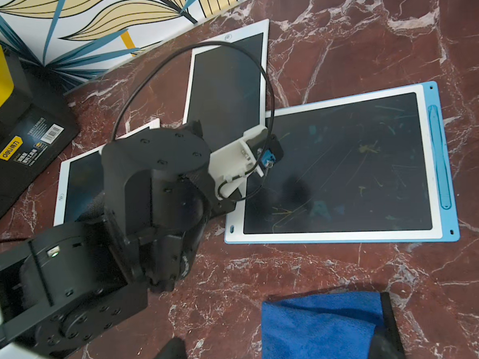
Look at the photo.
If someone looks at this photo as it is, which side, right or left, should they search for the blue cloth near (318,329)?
Right.
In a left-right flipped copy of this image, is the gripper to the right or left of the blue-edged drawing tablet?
Right.
